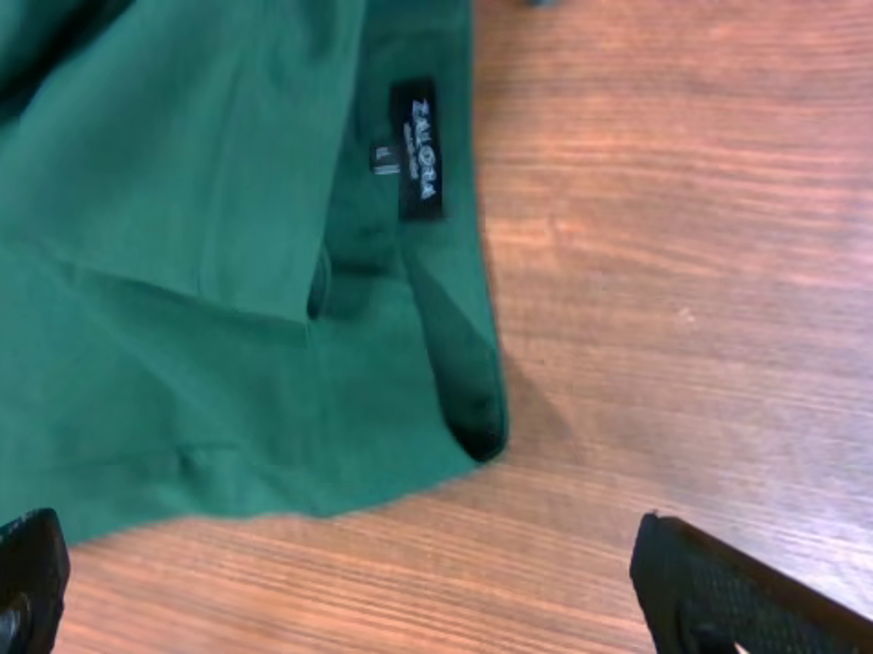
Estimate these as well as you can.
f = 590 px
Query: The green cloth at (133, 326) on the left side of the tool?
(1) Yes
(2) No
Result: (1) Yes
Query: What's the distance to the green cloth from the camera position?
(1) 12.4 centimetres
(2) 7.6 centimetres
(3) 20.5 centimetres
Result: (3) 20.5 centimetres
